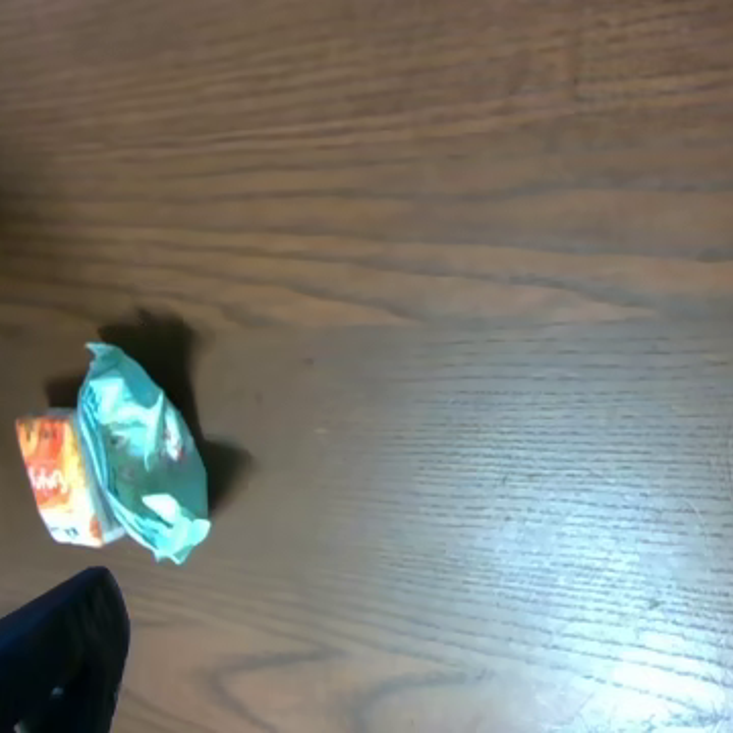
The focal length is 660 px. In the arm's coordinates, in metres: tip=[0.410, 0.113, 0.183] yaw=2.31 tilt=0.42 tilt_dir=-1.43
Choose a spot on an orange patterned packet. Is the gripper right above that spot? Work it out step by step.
Orange patterned packet: pixel (70, 508)
Where the gripper would land: (602, 360)
Gap right in the picture: about -0.272 m
Gap up in the picture: about -0.094 m
Picture right, in the arm's axes = (cos(yaw), sin(yaw)) = (cos(2.31), sin(2.31)) = (-0.674, 0.739)
Picture up, in the arm's axes = (-sin(yaw), cos(yaw)) = (-0.739, -0.674)
Move = gap right * picture right + gap up * picture up = -0.272 * (-0.674, 0.739) + (-0.094) * (-0.739, -0.674) = (0.253, -0.138) m
New position = tip + move = (0.410, 0.113) + (0.253, -0.138) = (0.663, -0.025) m
Length of the move = sqrt(0.253^2 + (-0.138)^2) = 0.288 m
Lined up (within 0.02 m)? 0.288 >= 0.02, so no
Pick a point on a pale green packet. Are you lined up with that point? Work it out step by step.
Pale green packet: pixel (139, 444)
Where the gripper would land: (602, 360)
Gap right in the picture: about -0.219 m
Gap up in the picture: about -0.052 m
Picture right, in the arm's axes = (cos(yaw), sin(yaw)) = (cos(2.31), sin(2.31)) = (-0.674, 0.739)
Picture up, in the arm's axes = (-sin(yaw), cos(yaw)) = (-0.739, -0.674)
Move = gap right * picture right + gap up * picture up = -0.219 * (-0.674, 0.739) + (-0.052) * (-0.739, -0.674) = (0.186, -0.127) m
New position = tip + move = (0.410, 0.113) + (0.186, -0.127) = (0.596, -0.014) m
Length of the move = sqrt(0.186^2 + (-0.127)^2) = 0.225 m
Lined up (within 0.02 m)? 0.225 >= 0.02, so no
